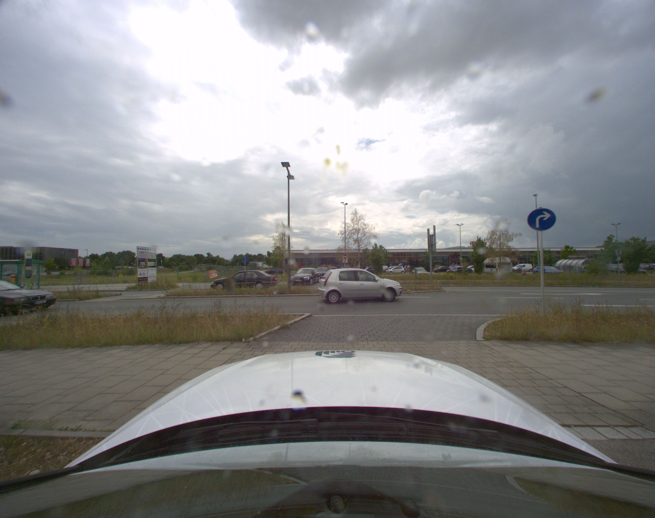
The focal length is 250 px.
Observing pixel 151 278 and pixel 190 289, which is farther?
pixel 151 278

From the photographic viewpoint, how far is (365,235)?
93.6 ft

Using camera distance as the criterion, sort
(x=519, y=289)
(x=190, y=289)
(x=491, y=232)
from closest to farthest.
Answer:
1. (x=190, y=289)
2. (x=519, y=289)
3. (x=491, y=232)

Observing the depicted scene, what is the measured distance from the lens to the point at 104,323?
6353 mm

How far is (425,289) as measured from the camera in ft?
46.2

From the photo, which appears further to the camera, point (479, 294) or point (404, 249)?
point (404, 249)

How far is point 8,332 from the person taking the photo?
5582mm

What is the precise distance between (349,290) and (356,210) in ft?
64.1

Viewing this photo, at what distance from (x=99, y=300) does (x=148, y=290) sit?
6.70 metres

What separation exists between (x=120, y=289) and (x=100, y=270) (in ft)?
256

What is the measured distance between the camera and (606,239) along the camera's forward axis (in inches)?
1636

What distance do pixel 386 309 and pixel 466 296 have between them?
539 cm

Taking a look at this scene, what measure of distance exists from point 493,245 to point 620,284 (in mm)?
9584

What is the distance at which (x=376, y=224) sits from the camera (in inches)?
1071

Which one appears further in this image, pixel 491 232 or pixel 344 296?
pixel 491 232

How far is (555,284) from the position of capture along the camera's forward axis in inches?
714

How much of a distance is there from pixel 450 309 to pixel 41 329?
11.9 meters

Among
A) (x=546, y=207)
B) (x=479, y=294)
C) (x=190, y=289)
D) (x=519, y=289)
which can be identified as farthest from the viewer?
(x=519, y=289)

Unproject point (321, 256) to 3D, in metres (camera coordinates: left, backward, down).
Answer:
(3.25, -72.96, -0.27)

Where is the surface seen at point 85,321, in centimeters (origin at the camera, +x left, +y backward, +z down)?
(601, -596, 153)

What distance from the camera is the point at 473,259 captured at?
31.8 m

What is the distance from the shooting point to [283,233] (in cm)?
2869

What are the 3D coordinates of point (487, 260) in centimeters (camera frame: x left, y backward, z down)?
(-1678, -2642, 31)
